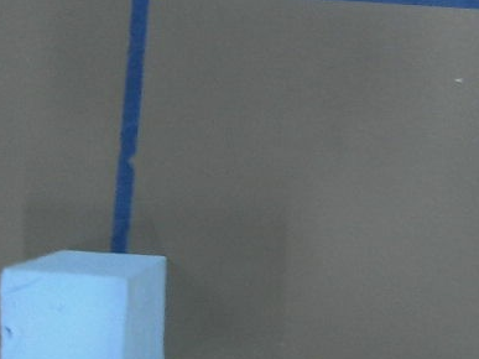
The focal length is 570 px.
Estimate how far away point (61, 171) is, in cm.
32.0
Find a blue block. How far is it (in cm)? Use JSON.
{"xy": [82, 313], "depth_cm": 25.5}
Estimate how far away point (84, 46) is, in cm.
32.2
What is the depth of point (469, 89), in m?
0.309
